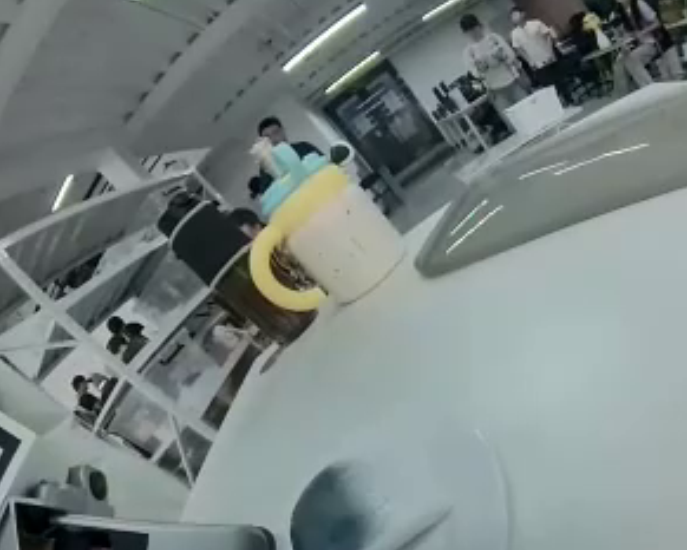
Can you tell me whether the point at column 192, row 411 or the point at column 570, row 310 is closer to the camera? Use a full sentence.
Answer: Out of the point at column 192, row 411 and the point at column 570, row 310, closest to the camera is the point at column 570, row 310.
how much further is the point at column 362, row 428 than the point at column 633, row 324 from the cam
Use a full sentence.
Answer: Subtracting the depth of the point at column 633, row 324 from that of the point at column 362, row 428 gives 0.096 meters.
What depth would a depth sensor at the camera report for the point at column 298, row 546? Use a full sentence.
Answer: Relative to the camera, the point at column 298, row 546 sits at a depth of 0.134 meters.
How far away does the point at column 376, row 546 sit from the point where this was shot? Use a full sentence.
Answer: The depth of the point at column 376, row 546 is 0.111 meters.
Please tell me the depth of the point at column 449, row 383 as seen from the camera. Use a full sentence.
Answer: Looking through the camera, the point at column 449, row 383 is about 0.189 meters away.
